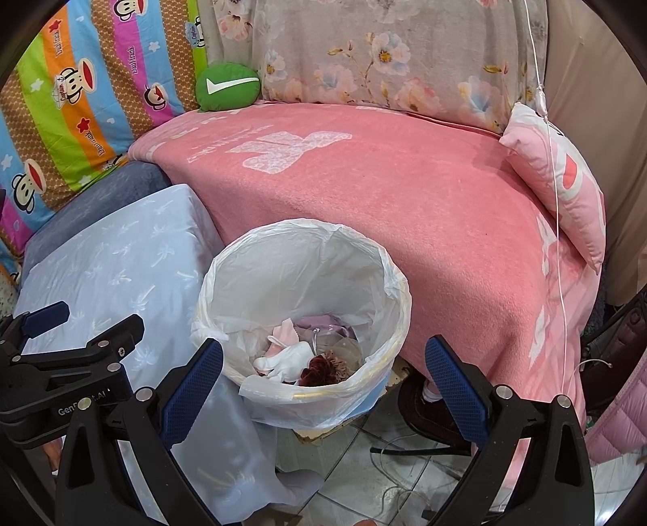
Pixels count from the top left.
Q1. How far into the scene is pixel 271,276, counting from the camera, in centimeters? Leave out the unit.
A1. 39.9

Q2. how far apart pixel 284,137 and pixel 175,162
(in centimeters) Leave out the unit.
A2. 32.4

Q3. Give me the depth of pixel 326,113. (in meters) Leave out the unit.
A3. 0.707

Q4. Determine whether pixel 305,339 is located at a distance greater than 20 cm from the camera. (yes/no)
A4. Yes

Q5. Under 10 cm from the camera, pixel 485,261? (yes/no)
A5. No

